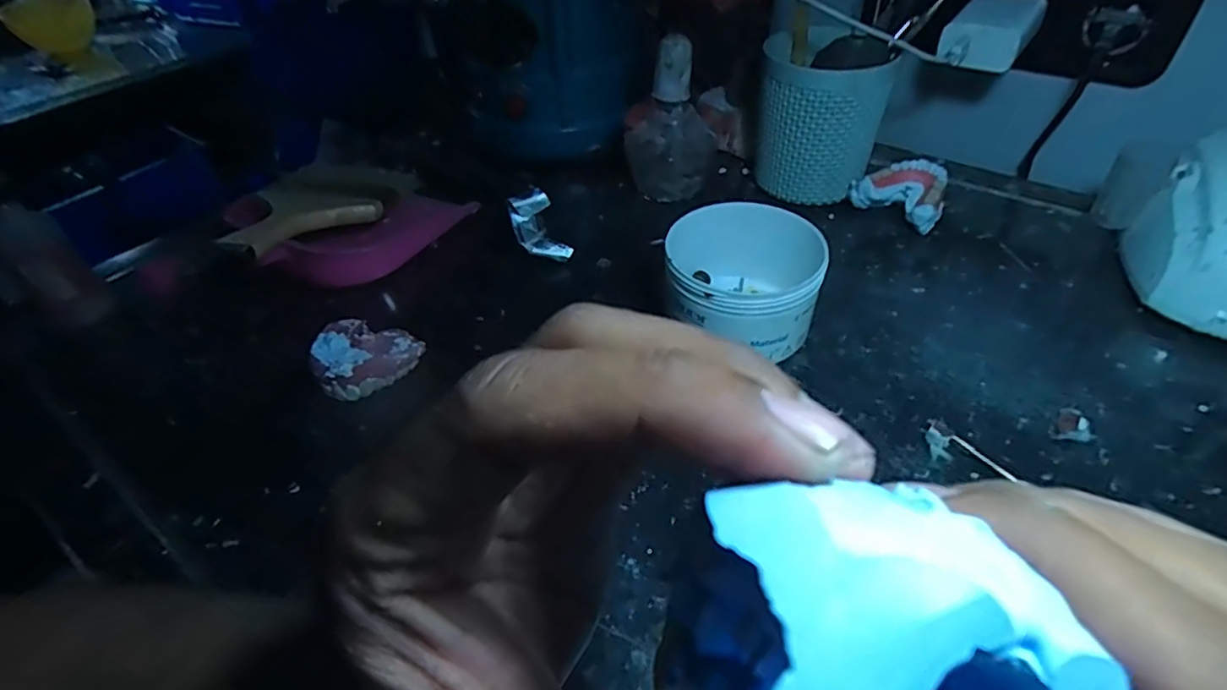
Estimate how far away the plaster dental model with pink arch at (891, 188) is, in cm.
47.0
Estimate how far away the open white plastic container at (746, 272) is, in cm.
37.8
